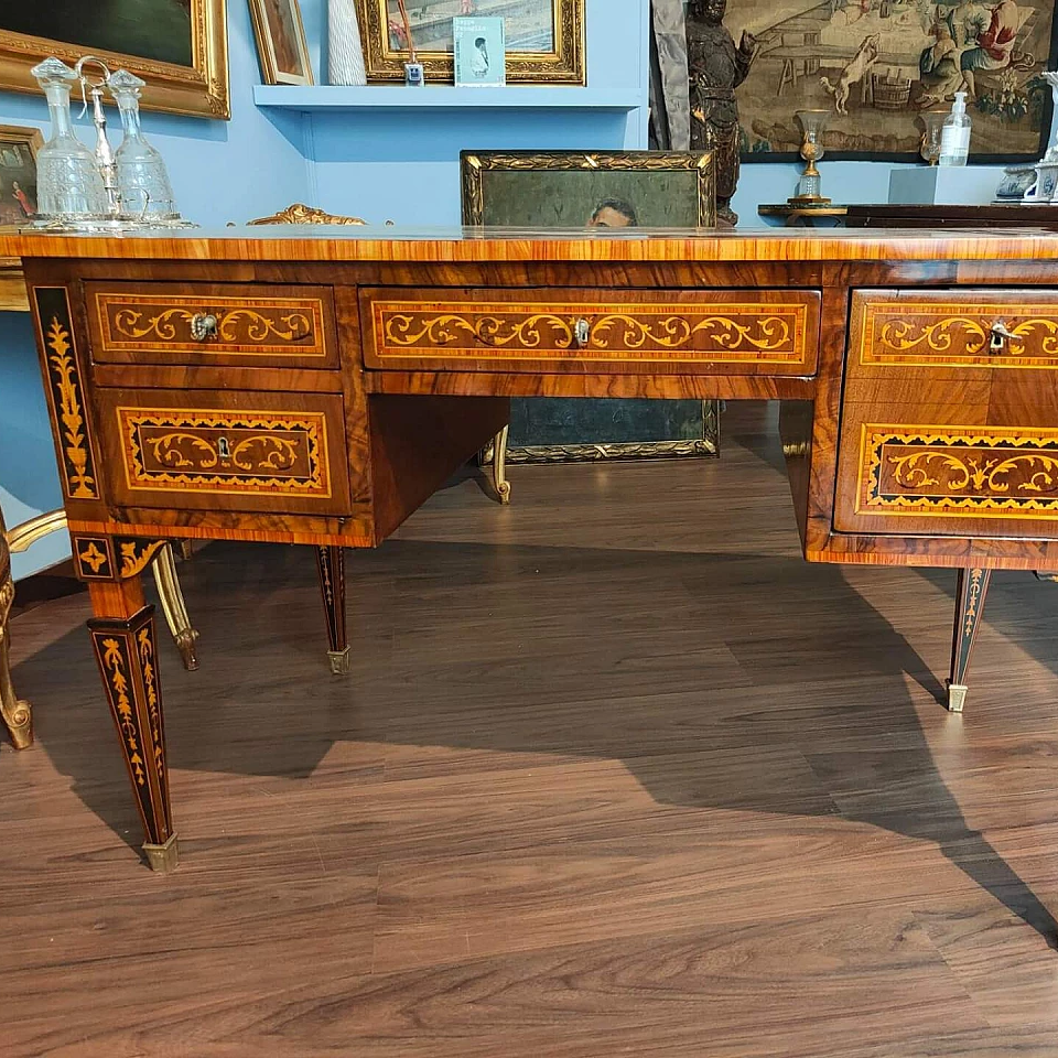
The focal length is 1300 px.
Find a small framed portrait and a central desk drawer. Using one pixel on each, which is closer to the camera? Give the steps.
Small framed portrait: at (597, 216), depth ≈ 340.8 cm
Central desk drawer: at (595, 331), depth ≈ 135.5 cm
Depths: 135.5 < 340.8
Answer: central desk drawer
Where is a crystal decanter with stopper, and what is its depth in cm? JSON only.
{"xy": [66, 155], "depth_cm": 197.8}
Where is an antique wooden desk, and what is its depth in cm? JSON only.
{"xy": [781, 317], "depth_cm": 132.7}
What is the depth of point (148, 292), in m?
1.399
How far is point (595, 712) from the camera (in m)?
2.066
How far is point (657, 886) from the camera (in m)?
1.626
